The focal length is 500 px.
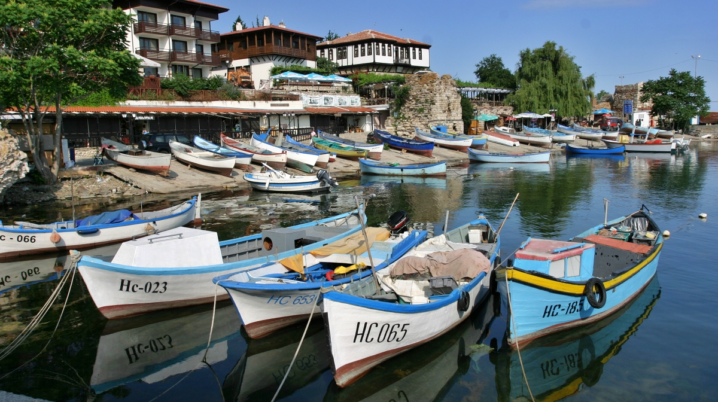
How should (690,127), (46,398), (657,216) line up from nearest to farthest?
(46,398), (657,216), (690,127)

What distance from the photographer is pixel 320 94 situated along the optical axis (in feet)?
155

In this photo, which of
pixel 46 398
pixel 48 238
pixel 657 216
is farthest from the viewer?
pixel 657 216

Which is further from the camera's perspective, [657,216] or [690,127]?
[690,127]

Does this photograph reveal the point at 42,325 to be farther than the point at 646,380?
Yes

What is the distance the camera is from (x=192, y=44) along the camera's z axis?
44.6 metres

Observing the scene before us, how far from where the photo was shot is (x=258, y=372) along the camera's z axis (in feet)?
27.4

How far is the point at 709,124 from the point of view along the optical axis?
2901 inches

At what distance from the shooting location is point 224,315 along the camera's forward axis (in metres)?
10.6

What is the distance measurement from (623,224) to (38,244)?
16387mm

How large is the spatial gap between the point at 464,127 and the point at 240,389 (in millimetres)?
49629

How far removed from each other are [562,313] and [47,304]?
386 inches

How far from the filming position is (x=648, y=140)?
48.8 m

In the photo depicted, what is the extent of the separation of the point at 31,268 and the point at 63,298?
3121 mm

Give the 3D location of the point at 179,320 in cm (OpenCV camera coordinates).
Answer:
(-370, 248, 1030)

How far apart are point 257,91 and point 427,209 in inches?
1009

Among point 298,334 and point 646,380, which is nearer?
point 646,380

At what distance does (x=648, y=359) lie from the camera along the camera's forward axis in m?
8.68

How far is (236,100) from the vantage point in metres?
39.1

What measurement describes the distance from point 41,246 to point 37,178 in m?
10.3

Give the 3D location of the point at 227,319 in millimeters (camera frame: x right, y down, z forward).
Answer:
(-2755, 2480, 10422)

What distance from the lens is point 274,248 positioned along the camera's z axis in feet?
38.2

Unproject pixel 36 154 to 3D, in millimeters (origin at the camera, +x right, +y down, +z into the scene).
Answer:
(-14402, -2069, 22266)
